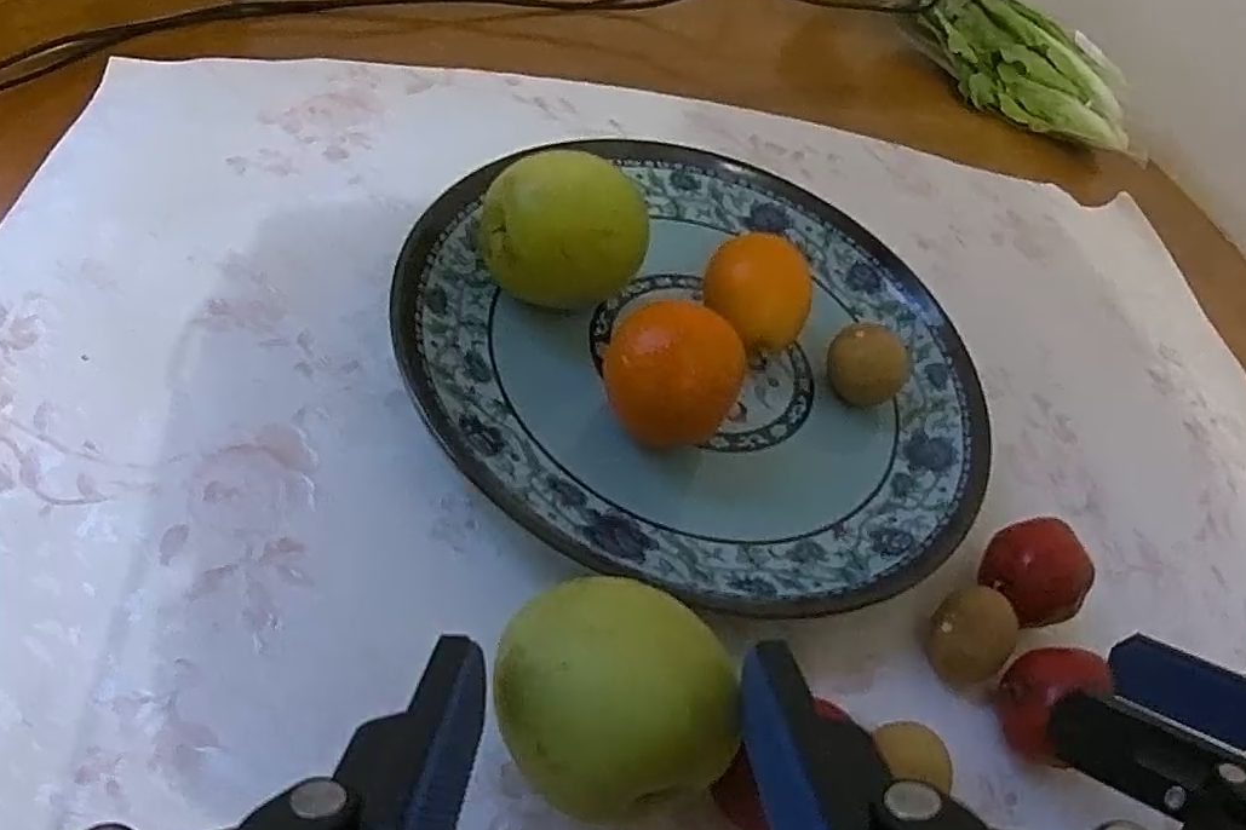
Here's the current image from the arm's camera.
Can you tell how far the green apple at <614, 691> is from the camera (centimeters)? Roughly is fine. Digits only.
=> 11
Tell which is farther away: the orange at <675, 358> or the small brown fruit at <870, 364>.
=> small brown fruit
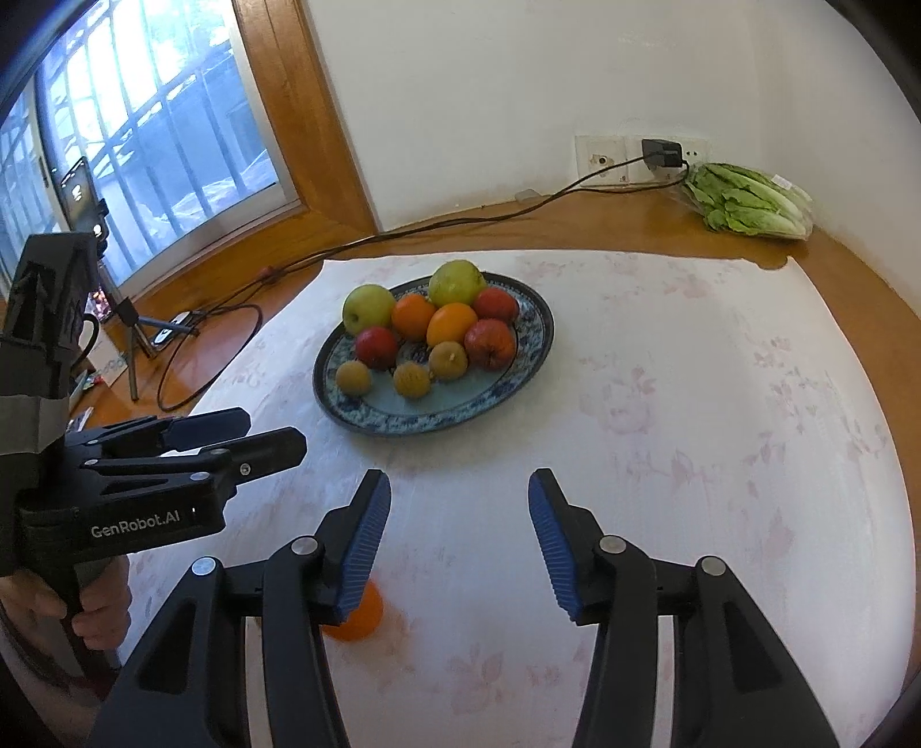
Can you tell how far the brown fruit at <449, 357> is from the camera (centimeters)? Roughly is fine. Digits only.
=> 22
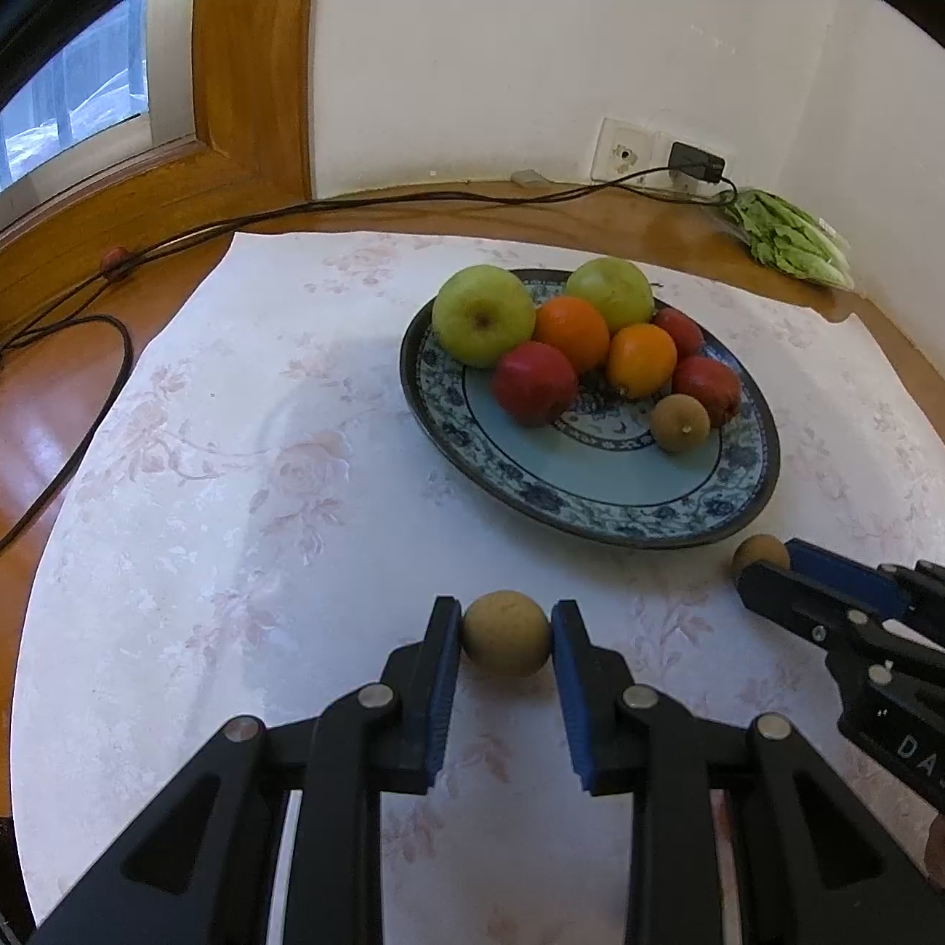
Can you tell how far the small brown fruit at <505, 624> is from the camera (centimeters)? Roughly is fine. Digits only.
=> 11
